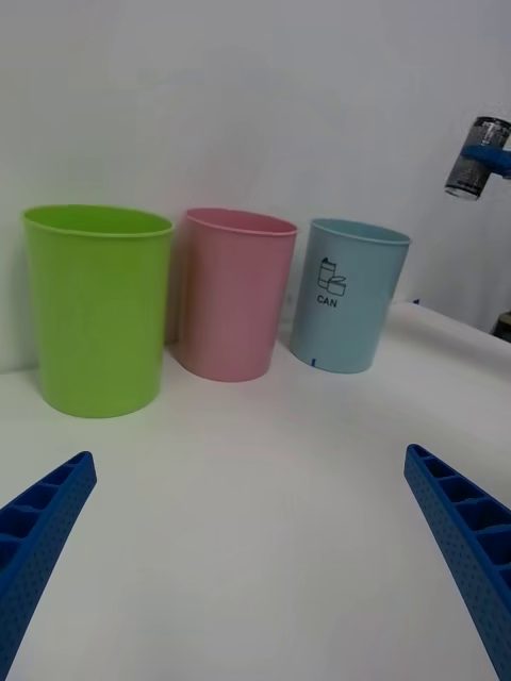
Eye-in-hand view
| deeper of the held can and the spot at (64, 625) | The held can |
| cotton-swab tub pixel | Can't see any cotton-swab tub |
